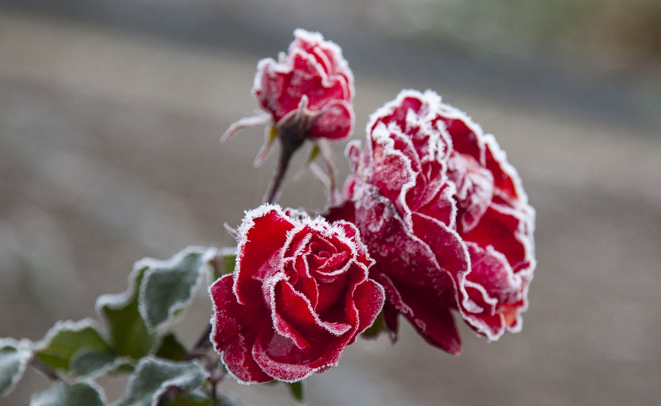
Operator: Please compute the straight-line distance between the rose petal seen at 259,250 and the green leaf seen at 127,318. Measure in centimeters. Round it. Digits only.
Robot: 12
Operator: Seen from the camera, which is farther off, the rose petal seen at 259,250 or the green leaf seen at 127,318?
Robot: green leaf
